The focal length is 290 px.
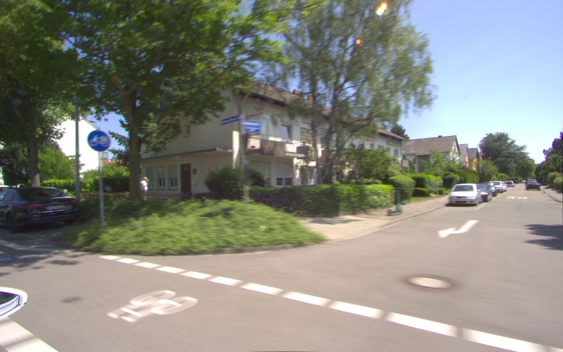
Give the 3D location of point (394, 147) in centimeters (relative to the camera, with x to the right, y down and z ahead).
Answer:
(1468, -418, 3744)

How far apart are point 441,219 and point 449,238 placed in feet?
17.0

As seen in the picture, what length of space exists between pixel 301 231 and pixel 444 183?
33123 mm

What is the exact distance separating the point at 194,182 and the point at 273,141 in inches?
242

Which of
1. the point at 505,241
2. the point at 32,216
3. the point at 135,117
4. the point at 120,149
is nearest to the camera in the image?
the point at 505,241

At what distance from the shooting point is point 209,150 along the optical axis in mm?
18450

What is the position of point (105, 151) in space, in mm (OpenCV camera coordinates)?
(-4994, -802, 8130)

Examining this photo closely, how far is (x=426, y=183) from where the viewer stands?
2618 cm

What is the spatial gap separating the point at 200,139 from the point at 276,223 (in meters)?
12.8

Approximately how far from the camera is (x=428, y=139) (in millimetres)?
61459

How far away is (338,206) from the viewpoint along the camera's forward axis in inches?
503

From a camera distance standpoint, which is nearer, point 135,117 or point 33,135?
point 135,117

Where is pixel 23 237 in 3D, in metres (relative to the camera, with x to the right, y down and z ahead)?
(-8.06, 1.67, 8.95)

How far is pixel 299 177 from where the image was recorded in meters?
21.7

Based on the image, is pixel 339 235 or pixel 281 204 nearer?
pixel 339 235

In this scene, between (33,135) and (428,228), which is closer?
(428,228)

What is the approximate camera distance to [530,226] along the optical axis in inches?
416

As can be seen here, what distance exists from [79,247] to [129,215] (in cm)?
215

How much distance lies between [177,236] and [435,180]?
26.8m

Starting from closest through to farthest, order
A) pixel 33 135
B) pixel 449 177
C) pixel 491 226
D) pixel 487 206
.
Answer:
pixel 491 226 < pixel 33 135 < pixel 487 206 < pixel 449 177

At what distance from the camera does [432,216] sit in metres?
13.9

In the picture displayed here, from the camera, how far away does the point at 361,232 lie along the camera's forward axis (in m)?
9.73

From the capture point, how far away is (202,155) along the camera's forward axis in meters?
18.2
